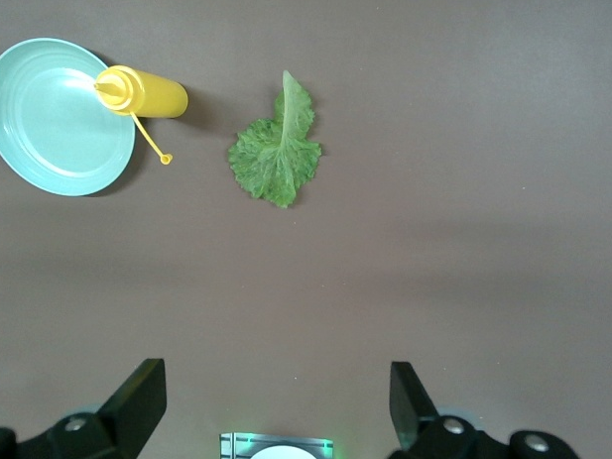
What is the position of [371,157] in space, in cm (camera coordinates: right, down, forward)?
(8.9, -9.9, 52.5)

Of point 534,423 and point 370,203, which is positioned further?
point 534,423

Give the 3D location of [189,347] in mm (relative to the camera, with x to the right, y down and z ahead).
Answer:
(-188, 191, 618)

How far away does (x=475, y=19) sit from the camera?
474 mm

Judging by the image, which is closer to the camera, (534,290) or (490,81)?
(490,81)

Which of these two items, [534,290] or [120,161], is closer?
[120,161]

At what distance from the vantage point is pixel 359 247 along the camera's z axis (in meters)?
0.561

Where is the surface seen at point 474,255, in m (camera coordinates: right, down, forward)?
(0.246, 0.038, 0.558)

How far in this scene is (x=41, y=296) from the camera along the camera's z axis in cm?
60.3

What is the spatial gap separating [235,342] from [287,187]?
26.7 cm

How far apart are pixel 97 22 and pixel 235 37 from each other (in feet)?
0.586

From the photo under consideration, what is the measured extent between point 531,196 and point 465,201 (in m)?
0.091

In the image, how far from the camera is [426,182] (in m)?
0.532

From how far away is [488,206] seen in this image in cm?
53.7

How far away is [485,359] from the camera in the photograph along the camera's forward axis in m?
0.605

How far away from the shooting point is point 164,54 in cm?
49.8

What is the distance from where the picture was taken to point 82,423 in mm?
106

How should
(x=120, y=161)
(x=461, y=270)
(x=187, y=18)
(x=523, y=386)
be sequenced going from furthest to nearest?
(x=523, y=386) → (x=461, y=270) → (x=120, y=161) → (x=187, y=18)

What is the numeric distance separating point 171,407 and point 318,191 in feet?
1.481

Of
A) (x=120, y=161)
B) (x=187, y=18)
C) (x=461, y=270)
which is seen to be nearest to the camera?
(x=187, y=18)

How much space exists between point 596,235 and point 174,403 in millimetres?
712

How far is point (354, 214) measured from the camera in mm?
548

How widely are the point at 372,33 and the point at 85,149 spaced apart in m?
0.415
